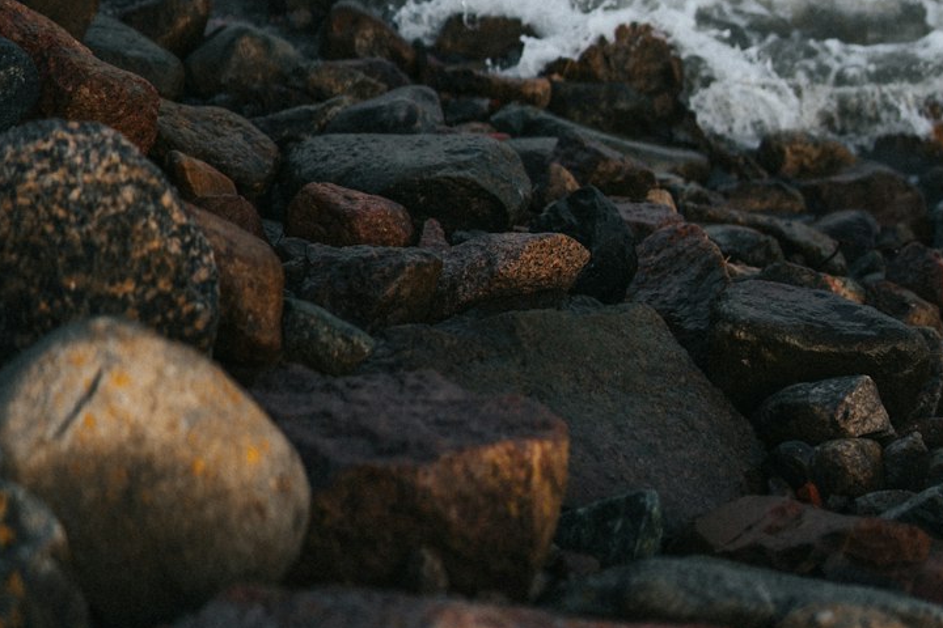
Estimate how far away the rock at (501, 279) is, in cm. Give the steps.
Opposite edges: (440, 277), (590, 258)
Physical size ~ 37.4 cm
Size in pixels = sqrt((590 - 440)**2 + (277 - 258)**2) = 151 px
Focal length ~ 1560 px
Depth = focal length * physical size / size in pixels = 1560 * 37.4 / 151 = 386.4 cm
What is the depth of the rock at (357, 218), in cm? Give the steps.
Opposite edges: (288, 205), (414, 233)
Physical size ~ 33.0 cm
Size in pixels = sqrt((414 - 288)**2 + (233 - 205)**2) = 129 px
Depth = focal length * physical size / size in pixels = 1560 * 33.0 / 129 = 399.1 cm
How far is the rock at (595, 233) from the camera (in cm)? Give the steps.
Opposite edges: (560, 198), (622, 299)
Physical size ~ 31.7 cm
Size in pixels = sqrt((622 - 560)**2 + (299 - 198)**2) = 119 px
Depth = focal length * physical size / size in pixels = 1560 * 31.7 / 119 = 415.6 cm
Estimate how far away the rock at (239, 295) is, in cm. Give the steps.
Opposite edges: (217, 215), (247, 367)
Physical size ~ 30.9 cm
Size in pixels = sqrt((247 - 217)**2 + (367 - 215)**2) = 155 px
Depth = focal length * physical size / size in pixels = 1560 * 30.9 / 155 = 311.0 cm
